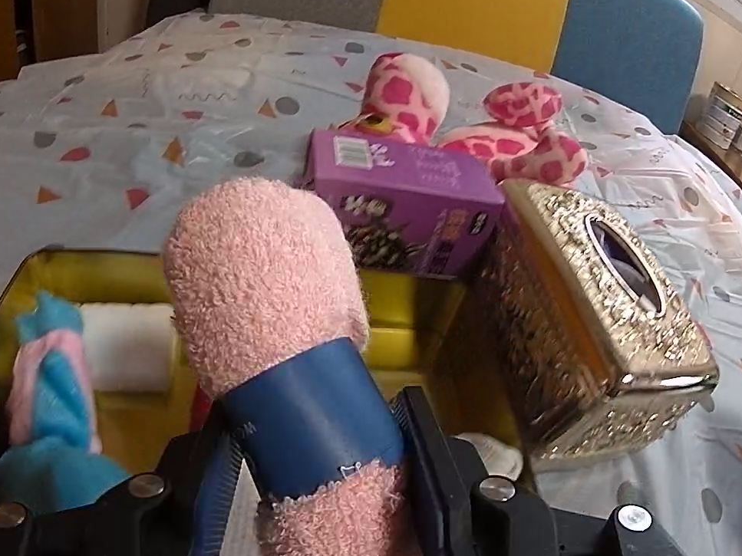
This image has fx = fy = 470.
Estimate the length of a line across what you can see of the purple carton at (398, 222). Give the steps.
Actual span ≈ 8.1 cm
Endpoints: (391, 269), (411, 144)
Apparent span = √((411 − 391)² + (269 − 144)²) = 127 px
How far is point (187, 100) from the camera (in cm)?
51.9
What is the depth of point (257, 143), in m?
0.47
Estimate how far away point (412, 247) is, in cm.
28.7
